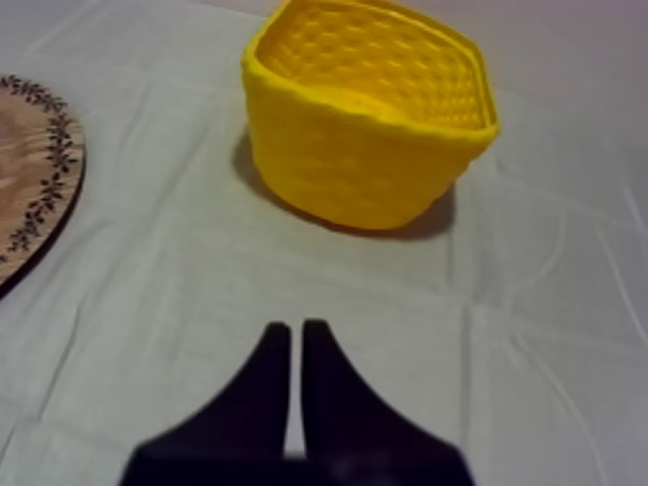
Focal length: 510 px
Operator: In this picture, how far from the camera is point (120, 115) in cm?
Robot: 40.5cm
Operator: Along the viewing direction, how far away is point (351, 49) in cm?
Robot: 46.9cm
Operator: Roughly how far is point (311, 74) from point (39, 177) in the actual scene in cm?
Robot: 27.5cm
